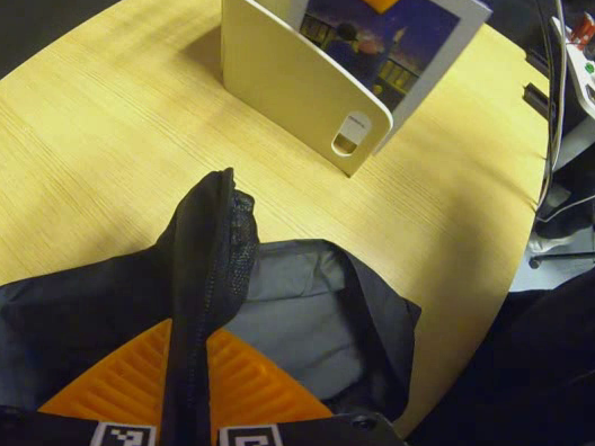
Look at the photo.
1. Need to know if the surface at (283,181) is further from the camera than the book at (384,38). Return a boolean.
true
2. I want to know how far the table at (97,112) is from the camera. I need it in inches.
Maybe 16.0 inches.
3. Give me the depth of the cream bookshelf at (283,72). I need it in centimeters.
Estimated at 36.6 centimeters.
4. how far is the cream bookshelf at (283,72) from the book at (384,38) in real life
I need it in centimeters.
12.7 centimeters or so.
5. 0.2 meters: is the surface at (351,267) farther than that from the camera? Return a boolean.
true
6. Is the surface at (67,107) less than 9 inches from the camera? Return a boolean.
false
